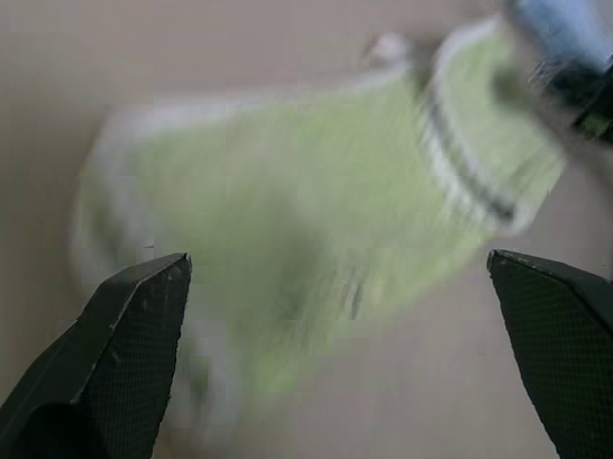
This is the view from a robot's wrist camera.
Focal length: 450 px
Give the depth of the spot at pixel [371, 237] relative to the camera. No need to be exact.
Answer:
Approximately 21 cm.
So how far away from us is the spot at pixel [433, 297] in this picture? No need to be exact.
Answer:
Approximately 22 cm.
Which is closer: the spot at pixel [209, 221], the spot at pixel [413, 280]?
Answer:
The spot at pixel [209, 221].
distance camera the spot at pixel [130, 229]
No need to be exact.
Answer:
Approximately 14 cm.
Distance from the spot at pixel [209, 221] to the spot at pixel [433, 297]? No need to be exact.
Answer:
Approximately 12 cm.
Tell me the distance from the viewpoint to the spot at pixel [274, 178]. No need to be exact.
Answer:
Approximately 19 cm.
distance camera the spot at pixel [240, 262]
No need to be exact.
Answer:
Approximately 16 cm.
